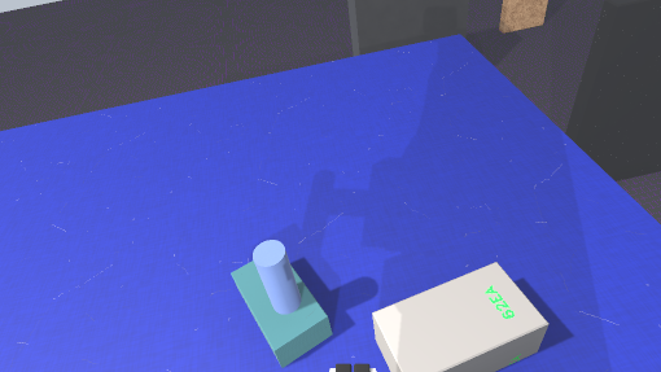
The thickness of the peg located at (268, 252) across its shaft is 0.02 metres.
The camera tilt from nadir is 47°.
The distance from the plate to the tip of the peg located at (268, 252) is 0.05 metres.
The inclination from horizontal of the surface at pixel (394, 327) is 0°.
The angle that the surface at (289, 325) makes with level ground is 0°.
